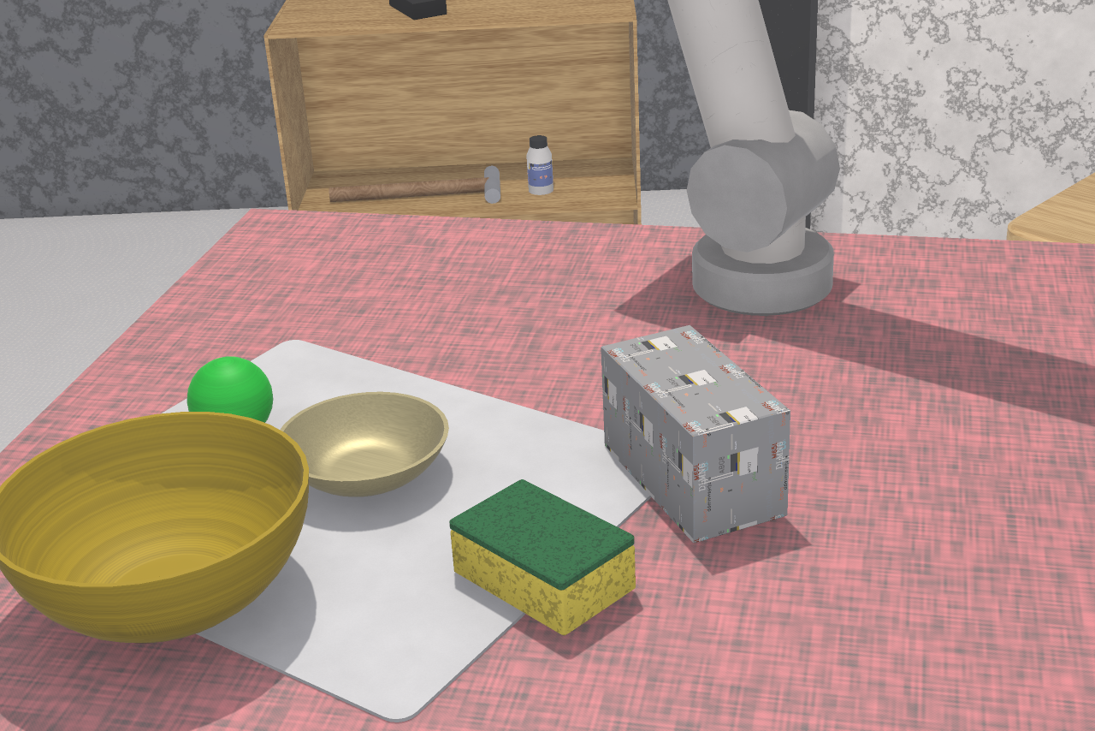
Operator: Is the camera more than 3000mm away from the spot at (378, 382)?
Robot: No
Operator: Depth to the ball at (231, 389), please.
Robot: 985mm
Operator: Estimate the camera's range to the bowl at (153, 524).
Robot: 906mm
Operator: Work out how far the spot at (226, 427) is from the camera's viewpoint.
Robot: 905mm
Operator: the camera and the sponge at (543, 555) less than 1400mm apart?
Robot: Yes
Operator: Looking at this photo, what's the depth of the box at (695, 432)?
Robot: 853mm
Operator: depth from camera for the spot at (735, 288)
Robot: 1141mm
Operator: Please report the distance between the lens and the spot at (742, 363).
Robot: 1083mm
